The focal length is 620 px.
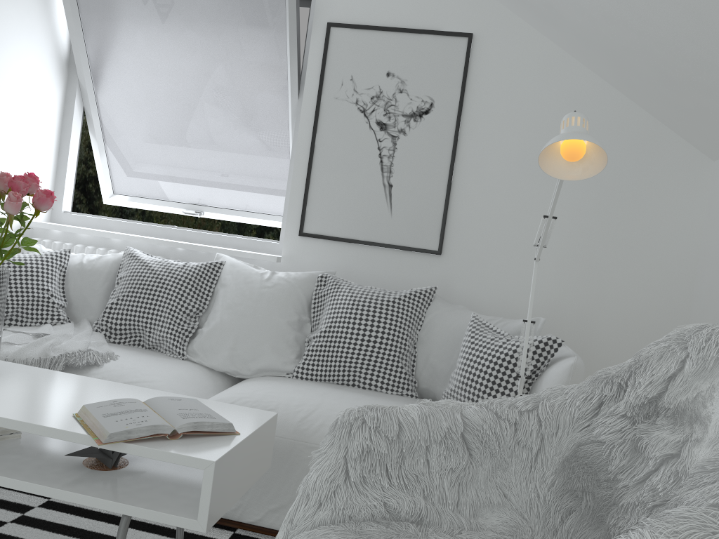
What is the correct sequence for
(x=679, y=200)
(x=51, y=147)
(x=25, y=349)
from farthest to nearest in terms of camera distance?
(x=51, y=147) > (x=679, y=200) > (x=25, y=349)

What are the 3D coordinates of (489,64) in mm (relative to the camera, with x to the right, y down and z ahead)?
(622, -977, 2973)

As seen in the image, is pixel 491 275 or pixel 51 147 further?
pixel 51 147

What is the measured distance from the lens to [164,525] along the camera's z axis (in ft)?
6.88

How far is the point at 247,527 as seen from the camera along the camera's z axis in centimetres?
210

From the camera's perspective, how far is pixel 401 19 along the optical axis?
9.99ft

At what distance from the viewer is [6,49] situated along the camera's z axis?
10.0ft

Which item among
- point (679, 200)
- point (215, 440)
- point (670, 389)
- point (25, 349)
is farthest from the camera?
point (679, 200)

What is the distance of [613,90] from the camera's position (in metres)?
2.88

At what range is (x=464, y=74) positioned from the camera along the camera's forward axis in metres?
2.98

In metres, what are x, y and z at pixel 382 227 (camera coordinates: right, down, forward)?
(0.11, -0.21, 3.06)

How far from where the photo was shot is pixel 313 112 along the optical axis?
313 centimetres

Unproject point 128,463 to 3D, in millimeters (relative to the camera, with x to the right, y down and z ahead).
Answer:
(-603, 508, 1629)

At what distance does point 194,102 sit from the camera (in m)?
3.46

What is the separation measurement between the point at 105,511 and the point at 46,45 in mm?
2478

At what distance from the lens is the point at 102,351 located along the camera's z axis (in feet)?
7.99

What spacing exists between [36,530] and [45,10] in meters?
2.63

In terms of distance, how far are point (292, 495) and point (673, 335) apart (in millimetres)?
1305

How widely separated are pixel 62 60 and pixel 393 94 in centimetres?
188

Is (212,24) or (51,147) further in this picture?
(51,147)

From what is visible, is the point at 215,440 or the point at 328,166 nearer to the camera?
the point at 215,440

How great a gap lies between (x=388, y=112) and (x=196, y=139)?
47.0 inches

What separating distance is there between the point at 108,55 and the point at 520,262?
8.13 ft
